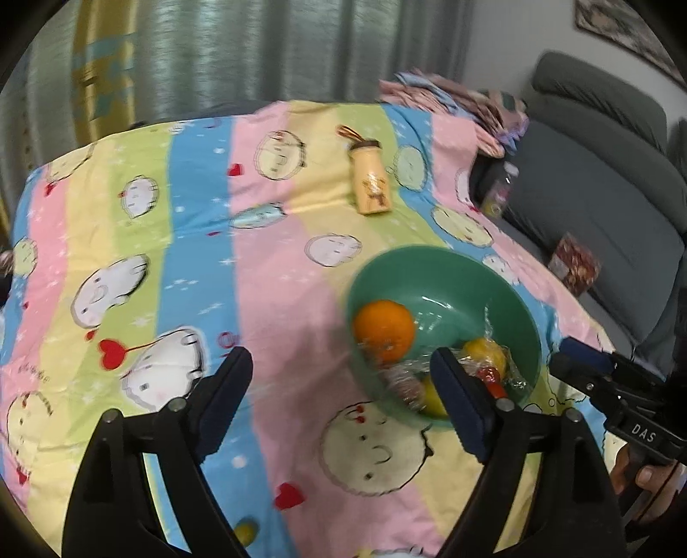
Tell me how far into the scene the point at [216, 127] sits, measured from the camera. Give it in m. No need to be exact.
approximately 0.39 meters
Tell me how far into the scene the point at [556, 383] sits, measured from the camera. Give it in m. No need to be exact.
approximately 0.26 meters
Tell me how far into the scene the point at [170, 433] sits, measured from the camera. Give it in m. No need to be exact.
approximately 0.05 meters
